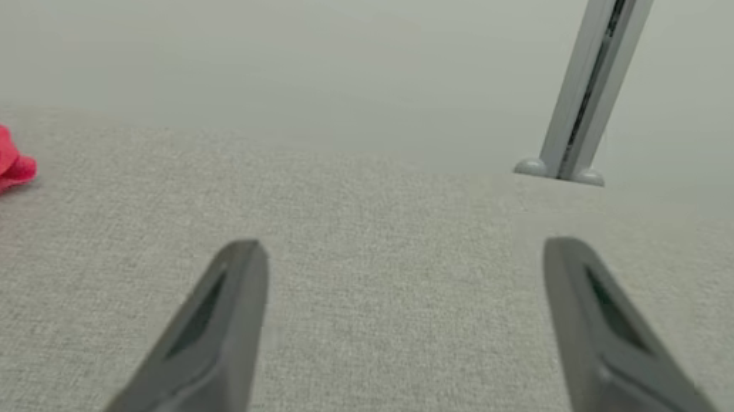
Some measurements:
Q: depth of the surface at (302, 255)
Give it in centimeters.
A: 33.6 centimeters
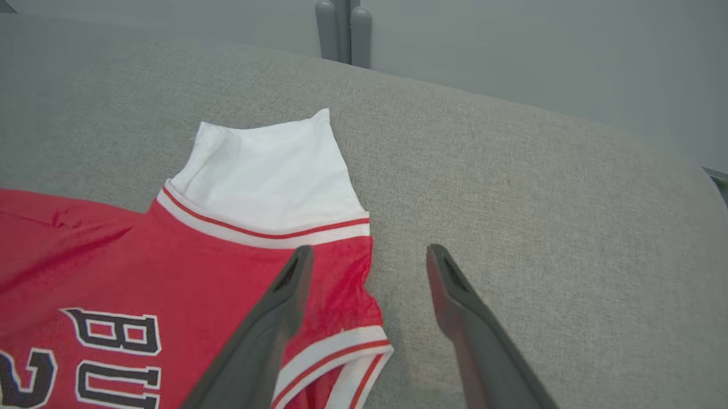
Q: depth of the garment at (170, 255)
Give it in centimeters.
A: 19.4 centimeters
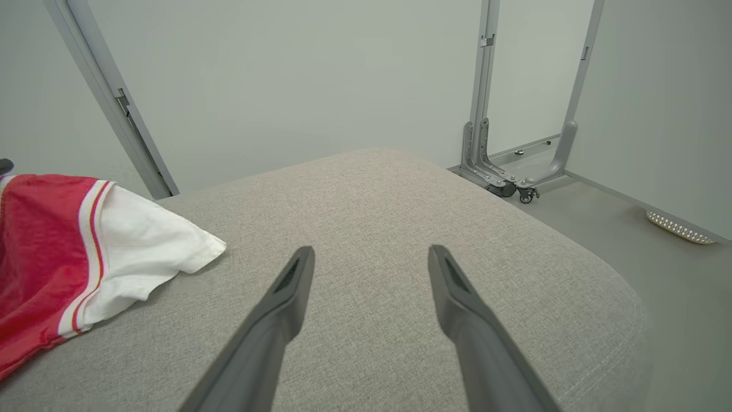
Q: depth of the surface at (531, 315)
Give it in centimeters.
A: 21.9 centimeters
